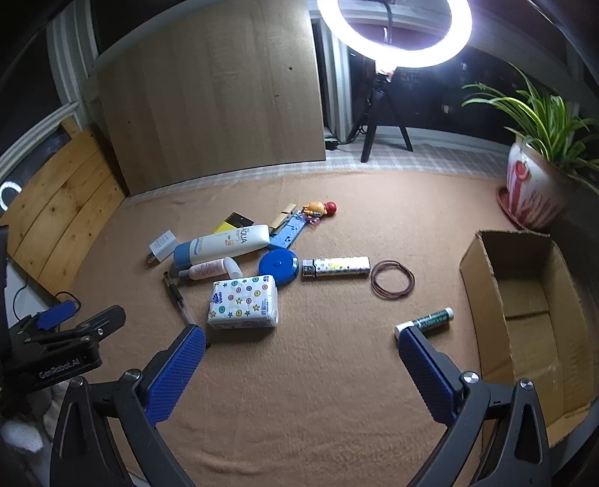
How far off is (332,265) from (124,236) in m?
0.454

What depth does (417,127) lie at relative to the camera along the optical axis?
49.9 centimetres

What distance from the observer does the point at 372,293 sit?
256 mm

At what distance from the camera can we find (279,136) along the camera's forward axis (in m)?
0.430

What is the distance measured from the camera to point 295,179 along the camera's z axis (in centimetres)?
41.9

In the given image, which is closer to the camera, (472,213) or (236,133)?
(472,213)

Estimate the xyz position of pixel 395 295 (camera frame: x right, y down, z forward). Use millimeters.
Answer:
(109, 41, 248)

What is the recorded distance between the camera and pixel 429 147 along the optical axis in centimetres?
47.1

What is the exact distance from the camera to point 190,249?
0.984 ft

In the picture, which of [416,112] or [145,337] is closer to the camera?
[145,337]

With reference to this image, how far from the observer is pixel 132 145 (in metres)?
0.428

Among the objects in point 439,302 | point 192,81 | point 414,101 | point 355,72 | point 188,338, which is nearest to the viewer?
point 188,338

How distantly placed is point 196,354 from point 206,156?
49.2 centimetres

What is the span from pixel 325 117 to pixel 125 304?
598 millimetres

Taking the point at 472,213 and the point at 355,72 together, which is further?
the point at 355,72

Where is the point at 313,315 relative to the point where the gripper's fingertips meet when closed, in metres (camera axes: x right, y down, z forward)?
(0.014, 0.026, 0.120)

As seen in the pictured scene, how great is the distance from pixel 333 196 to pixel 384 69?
0.954 feet

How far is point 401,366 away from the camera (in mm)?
199

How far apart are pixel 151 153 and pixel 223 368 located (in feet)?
1.750

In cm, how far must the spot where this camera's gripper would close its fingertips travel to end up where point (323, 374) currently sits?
11.3

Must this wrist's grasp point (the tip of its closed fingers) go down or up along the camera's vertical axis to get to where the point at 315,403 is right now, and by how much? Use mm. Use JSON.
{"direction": "down", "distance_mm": 101}

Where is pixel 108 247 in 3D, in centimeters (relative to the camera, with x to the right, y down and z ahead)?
(-43.8, -2.8, 39.4)

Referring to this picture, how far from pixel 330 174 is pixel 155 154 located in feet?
1.423

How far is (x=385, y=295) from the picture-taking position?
24.8cm

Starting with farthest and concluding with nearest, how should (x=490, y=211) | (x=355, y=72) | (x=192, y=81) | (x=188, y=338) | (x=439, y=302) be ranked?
(x=355, y=72)
(x=192, y=81)
(x=490, y=211)
(x=439, y=302)
(x=188, y=338)

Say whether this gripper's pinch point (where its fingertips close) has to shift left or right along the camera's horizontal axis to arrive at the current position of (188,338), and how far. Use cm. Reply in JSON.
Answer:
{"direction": "left", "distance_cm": 4.9}

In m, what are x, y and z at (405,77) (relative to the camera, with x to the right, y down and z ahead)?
(0.266, -0.458, 0.401)
